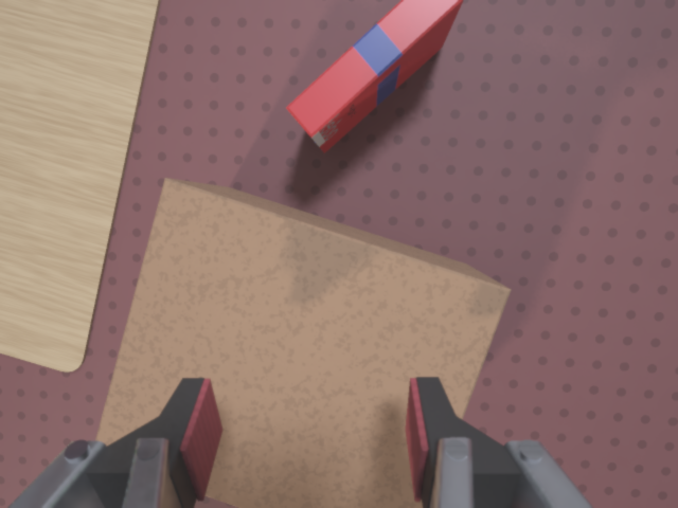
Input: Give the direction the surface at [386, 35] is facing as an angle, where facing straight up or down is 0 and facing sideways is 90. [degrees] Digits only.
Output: 0
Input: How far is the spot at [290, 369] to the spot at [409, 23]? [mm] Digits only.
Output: 123
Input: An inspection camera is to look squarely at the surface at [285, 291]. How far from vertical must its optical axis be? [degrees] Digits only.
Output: 0
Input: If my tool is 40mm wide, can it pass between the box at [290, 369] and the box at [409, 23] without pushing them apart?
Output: nope
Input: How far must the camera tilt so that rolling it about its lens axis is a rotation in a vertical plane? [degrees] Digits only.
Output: 83
